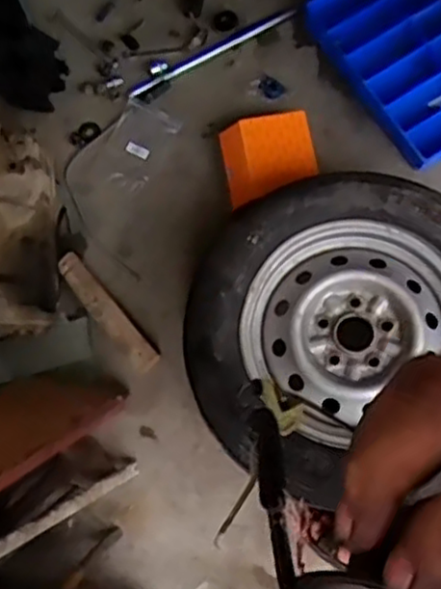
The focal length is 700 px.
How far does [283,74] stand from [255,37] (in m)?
0.10

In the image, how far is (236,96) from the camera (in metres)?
1.52

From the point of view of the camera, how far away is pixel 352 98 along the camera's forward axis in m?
1.50

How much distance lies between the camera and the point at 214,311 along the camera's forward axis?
118.9 centimetres

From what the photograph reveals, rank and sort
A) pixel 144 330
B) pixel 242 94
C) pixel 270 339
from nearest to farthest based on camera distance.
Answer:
pixel 270 339 < pixel 144 330 < pixel 242 94

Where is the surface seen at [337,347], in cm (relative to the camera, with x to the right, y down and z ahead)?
(20.6, 9.3, 122.6)

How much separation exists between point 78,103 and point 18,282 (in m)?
0.50

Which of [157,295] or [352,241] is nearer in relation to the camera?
[352,241]

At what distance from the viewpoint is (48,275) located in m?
1.27

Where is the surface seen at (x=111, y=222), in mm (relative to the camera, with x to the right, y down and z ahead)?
(-227, -149, 1457)

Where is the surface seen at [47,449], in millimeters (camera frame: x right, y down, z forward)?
(-218, 195, 874)

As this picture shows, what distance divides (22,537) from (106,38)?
1.06 meters

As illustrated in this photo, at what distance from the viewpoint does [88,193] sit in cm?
148.1

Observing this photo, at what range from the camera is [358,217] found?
1.22 metres

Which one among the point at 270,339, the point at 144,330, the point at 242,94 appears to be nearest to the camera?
the point at 270,339

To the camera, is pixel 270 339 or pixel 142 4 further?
pixel 142 4

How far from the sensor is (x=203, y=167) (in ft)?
4.83

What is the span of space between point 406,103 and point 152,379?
0.78m

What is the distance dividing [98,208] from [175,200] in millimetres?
162

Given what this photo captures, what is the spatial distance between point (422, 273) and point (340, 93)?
0.47 metres

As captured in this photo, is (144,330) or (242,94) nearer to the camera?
(144,330)

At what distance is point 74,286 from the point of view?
4.570 ft

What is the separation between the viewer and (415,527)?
0.18m
